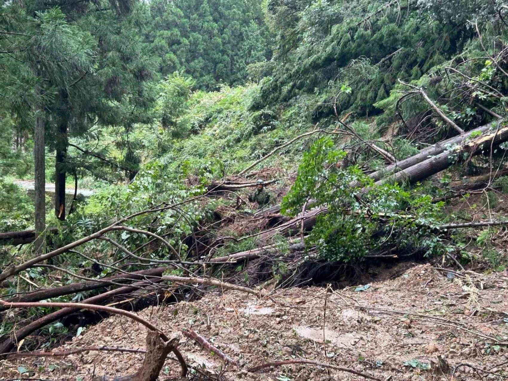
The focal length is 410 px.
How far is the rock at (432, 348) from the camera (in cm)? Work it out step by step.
Endpoints: (424, 351), (437, 345)
Real size ~ 8.8 cm
Size in pixels = sqrt((437 - 424)**2 + (351 - 345)**2) = 14 px
Distance from the camera = focal length * real size / size in pixels = 410 * 8.8 / 14 = 257.7 cm
